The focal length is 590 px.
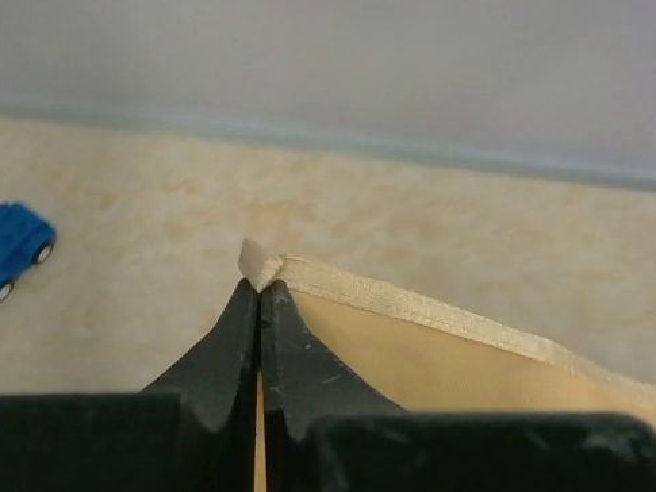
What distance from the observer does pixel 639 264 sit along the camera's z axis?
2.430ft

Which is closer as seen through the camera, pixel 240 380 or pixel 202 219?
pixel 240 380

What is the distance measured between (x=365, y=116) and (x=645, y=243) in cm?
38.6

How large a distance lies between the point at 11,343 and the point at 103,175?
0.19 m

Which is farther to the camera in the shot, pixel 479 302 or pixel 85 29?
pixel 479 302

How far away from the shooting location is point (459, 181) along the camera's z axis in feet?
2.35

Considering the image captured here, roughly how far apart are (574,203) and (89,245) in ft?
1.89

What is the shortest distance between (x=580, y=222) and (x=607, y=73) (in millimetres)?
182

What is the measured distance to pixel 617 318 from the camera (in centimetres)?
68.9

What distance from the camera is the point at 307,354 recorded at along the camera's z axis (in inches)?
3.77

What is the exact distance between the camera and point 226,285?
1.823 ft

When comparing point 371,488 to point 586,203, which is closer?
point 371,488

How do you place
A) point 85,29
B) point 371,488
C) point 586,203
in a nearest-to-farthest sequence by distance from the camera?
point 371,488 < point 85,29 < point 586,203

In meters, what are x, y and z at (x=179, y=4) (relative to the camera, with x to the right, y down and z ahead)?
(-0.135, -0.219, 0.508)

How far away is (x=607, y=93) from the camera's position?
0.68 m

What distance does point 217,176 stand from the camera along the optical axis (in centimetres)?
61.2

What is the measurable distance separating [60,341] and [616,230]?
0.65 metres

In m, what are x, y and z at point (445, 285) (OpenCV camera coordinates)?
(0.121, 0.041, 0.637)

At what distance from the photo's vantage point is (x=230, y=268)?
0.56m

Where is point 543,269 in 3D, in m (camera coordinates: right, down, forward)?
(0.239, 0.026, 0.688)

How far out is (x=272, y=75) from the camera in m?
0.59

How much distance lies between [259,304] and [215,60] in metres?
0.50

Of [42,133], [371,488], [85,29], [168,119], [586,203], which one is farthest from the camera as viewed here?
[586,203]
